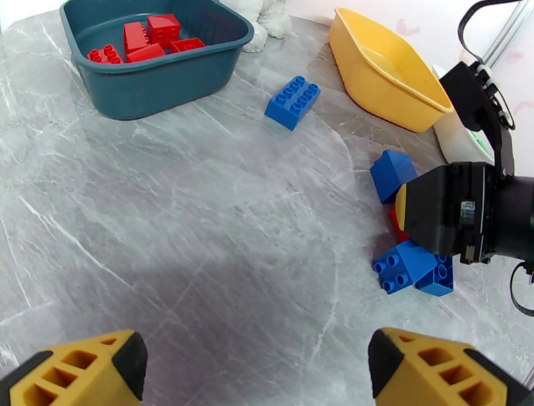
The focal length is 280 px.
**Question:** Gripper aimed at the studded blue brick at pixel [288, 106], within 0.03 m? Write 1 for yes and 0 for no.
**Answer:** 0

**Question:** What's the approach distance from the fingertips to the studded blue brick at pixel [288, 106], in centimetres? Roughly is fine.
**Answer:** 20 cm.

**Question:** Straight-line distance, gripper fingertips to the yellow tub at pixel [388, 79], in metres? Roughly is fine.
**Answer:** 0.29 m.

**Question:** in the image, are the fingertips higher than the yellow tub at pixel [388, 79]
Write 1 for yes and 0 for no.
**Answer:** 0.

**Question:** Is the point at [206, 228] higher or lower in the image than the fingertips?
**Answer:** Higher.

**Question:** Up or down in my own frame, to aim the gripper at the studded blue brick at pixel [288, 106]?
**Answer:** Up.

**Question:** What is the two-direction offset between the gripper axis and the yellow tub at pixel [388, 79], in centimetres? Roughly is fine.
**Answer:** Right 14 cm, then up 9 cm.

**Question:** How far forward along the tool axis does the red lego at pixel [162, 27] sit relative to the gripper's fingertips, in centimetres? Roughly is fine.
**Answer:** 25 cm.

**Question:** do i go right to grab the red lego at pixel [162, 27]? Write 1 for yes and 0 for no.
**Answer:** 0

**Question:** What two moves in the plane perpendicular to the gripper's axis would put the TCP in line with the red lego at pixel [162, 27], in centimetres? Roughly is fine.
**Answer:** Left 11 cm, then up 15 cm.

